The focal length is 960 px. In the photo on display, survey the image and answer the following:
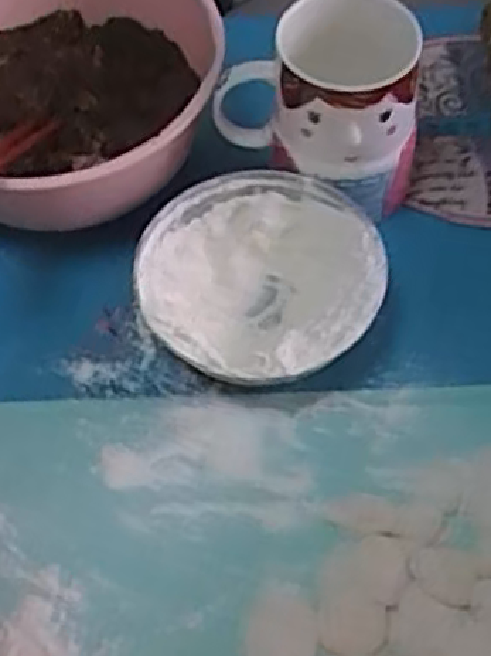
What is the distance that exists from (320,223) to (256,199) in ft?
0.15

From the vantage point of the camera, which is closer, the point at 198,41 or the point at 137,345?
the point at 137,345

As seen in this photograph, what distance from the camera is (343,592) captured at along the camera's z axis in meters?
0.49

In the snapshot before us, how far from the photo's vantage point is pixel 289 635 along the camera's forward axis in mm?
484

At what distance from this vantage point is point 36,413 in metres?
0.56

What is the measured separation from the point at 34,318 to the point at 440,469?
0.868 ft

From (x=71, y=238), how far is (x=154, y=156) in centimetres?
11.1

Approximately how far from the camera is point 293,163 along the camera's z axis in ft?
1.88

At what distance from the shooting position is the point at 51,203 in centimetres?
56.1

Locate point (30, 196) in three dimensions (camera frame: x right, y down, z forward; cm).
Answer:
(-12.4, -7.6, 55.0)

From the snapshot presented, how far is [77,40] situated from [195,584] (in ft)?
1.28

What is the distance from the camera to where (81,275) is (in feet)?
2.03

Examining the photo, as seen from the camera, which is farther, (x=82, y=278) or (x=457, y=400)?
(x=82, y=278)

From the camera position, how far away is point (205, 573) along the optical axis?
0.51 m

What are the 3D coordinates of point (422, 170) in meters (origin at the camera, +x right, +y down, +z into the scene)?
(0.117, -0.104, 0.629)

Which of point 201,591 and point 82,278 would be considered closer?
point 201,591

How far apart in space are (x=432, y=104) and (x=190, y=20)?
176 mm

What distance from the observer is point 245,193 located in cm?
59.0

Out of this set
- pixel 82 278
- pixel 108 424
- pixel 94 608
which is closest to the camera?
pixel 94 608

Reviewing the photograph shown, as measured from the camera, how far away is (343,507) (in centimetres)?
51.4

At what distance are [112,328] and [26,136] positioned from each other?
12.9cm

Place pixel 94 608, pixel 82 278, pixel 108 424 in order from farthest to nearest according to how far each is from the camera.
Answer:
pixel 82 278, pixel 108 424, pixel 94 608

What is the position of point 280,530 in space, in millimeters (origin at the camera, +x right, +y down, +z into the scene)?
(19, 106, 514)
